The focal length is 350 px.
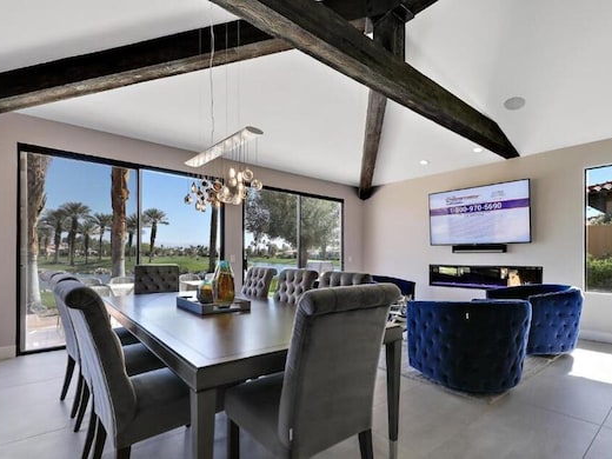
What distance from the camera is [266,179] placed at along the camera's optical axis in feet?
21.1

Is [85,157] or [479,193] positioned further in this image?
[479,193]

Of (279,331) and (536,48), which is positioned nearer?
(279,331)

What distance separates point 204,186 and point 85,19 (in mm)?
1531

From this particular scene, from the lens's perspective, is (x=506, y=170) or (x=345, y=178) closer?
(x=506, y=170)

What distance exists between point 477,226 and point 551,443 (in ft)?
13.4

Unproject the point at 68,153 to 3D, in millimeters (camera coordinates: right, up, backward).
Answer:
(-2935, 946, -4562)

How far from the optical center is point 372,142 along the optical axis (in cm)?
589

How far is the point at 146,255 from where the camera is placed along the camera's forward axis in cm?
509

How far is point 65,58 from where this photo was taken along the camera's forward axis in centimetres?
326

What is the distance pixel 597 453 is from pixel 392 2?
3.69 meters

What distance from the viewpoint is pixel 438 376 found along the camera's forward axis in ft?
10.3

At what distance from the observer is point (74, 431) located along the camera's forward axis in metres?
2.48

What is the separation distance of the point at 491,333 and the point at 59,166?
519 centimetres

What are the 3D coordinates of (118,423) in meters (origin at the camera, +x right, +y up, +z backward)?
(-0.84, -0.87, -1.63)

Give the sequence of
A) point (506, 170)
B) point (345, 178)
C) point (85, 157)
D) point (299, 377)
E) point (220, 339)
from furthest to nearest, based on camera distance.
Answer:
point (345, 178) > point (506, 170) > point (85, 157) > point (220, 339) > point (299, 377)

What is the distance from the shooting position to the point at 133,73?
320cm

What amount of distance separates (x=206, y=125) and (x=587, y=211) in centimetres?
543

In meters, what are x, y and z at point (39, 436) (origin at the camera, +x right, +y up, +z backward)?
(-1.75, -1.37, -2.43)

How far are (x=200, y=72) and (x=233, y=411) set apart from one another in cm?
329

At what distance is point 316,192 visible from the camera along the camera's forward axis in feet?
23.6

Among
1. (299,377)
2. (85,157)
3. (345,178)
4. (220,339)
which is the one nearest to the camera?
(299,377)

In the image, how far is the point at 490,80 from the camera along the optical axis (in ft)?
13.2
